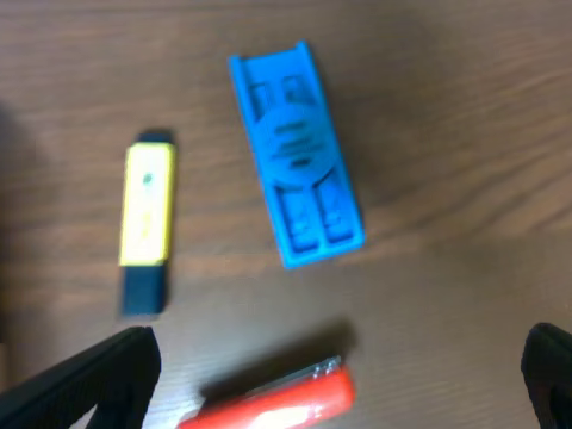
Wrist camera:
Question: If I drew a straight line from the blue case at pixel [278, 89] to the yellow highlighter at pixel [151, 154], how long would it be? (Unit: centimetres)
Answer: 9

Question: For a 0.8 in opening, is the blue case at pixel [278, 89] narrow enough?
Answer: no

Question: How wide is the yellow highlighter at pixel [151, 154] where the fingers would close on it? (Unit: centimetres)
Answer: 3

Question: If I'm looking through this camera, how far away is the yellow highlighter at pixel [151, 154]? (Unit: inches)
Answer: 10

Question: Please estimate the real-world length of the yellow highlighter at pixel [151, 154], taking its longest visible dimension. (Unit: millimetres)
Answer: 119

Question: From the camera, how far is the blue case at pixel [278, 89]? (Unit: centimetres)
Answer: 27

